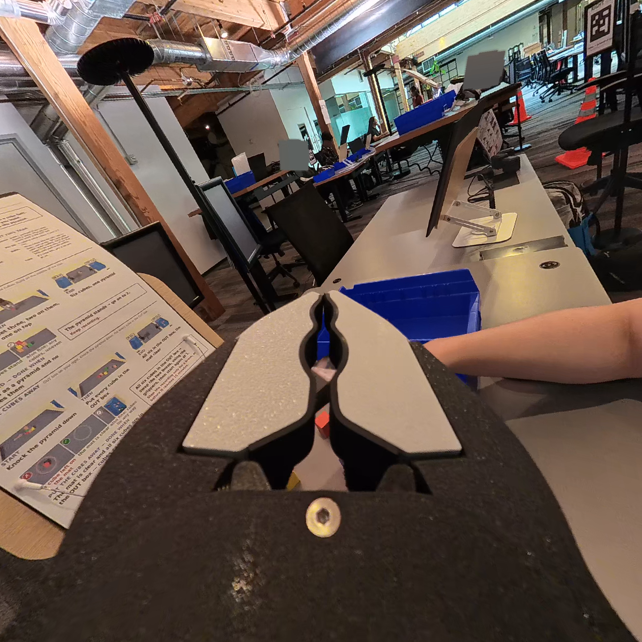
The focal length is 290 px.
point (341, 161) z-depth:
15 feet.
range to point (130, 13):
10 feet.
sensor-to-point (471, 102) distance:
6 feet.
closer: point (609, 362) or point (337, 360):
Point (337, 360).
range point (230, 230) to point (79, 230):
12 feet.
